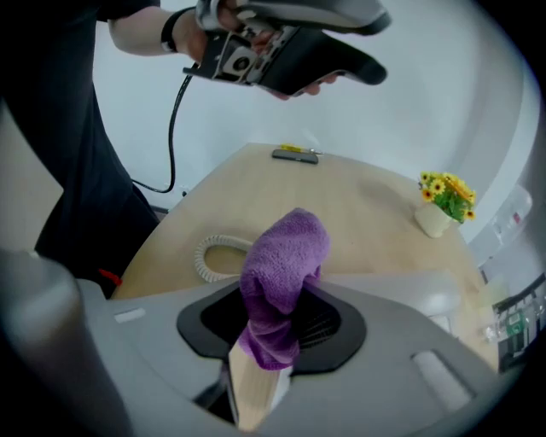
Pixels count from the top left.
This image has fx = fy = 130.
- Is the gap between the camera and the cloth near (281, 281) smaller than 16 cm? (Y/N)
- Y
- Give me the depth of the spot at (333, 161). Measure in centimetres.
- 47.8 cm
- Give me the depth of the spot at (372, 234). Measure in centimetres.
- 21.8 cm
